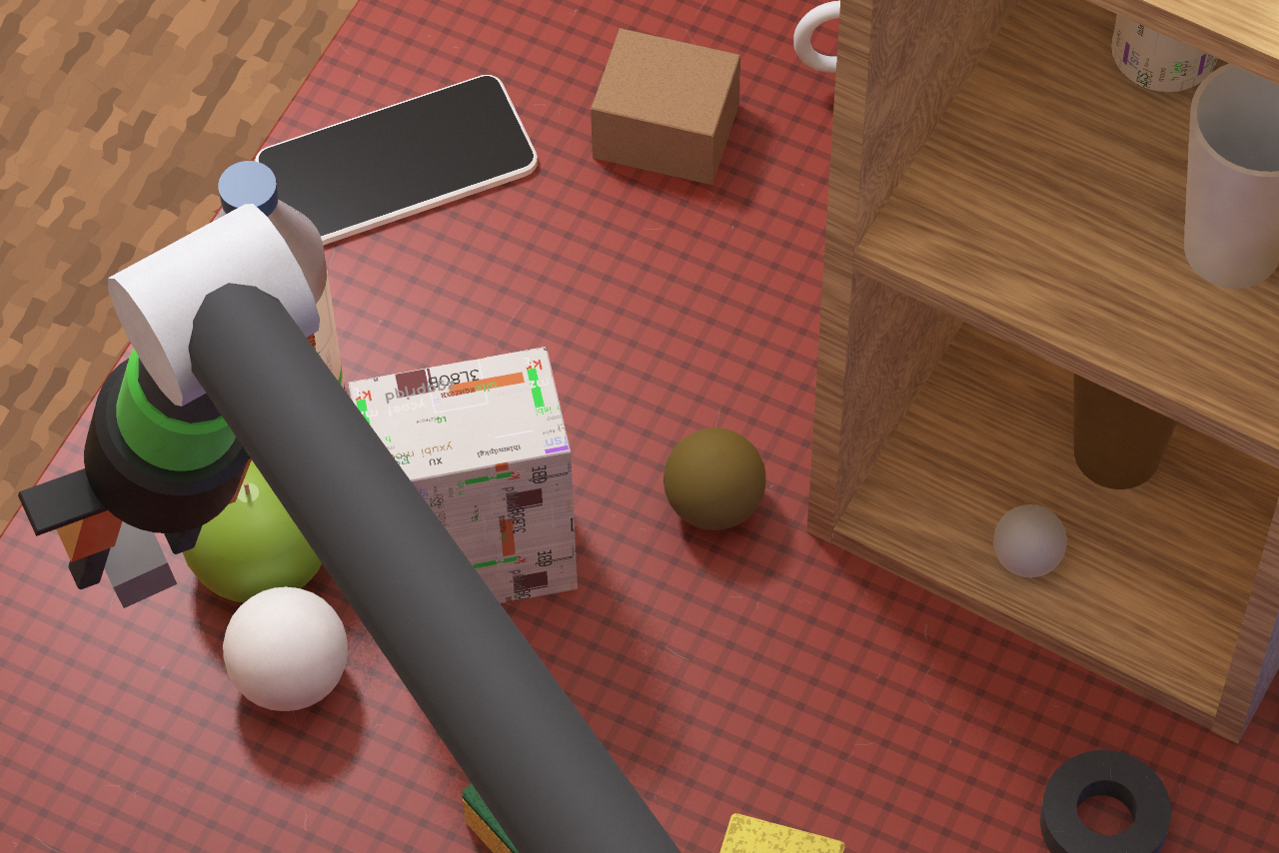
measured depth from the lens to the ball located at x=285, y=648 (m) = 1.91
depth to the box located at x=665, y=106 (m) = 2.10
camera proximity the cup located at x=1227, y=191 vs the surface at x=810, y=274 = cup located at x=1227, y=191
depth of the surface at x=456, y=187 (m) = 2.12
